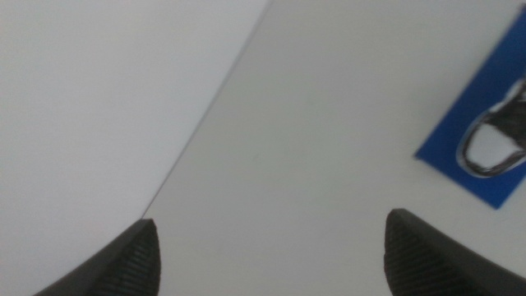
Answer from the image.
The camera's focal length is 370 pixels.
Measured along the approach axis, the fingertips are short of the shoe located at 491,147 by 26.3 cm.
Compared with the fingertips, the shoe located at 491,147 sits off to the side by 23.4 cm to the right.
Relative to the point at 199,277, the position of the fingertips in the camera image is higher.
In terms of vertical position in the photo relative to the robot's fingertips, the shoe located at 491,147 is further up.
